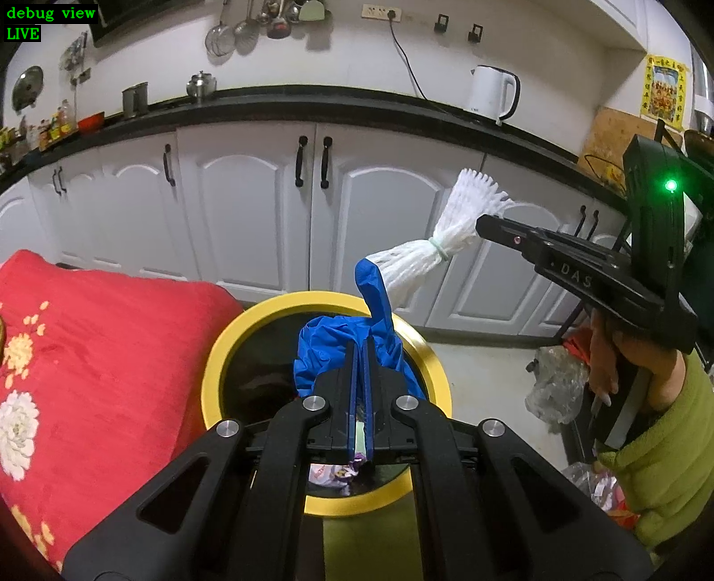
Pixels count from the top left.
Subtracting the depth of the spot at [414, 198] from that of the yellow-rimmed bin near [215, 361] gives -14.8 inches.
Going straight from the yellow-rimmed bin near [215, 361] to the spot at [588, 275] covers 12.3 inches.
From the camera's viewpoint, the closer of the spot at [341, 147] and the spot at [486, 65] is the spot at [341, 147].
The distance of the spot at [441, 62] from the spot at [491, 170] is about 25.2 inches.
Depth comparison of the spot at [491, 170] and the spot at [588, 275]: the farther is the spot at [491, 170].
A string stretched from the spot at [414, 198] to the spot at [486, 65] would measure 30.8 inches.
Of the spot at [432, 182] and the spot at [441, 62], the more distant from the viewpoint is the spot at [441, 62].
